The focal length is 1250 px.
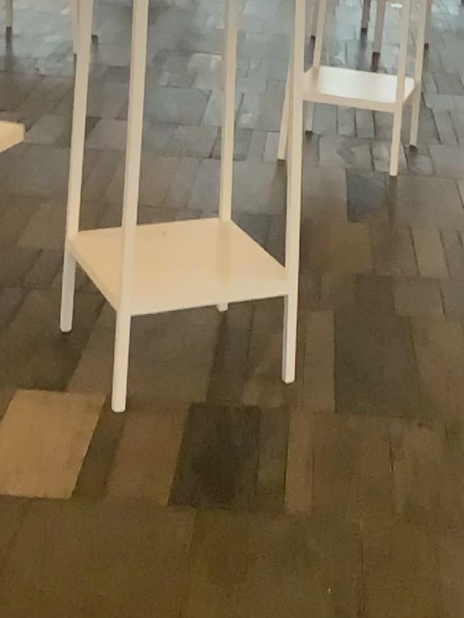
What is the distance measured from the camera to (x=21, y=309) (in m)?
3.59

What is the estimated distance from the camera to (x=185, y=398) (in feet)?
10.3

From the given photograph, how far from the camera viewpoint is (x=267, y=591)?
247 centimetres

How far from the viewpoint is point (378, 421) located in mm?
3082

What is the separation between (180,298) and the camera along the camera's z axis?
2937 millimetres

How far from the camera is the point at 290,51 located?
300cm

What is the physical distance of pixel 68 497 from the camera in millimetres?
2743

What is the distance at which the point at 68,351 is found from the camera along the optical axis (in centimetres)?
334
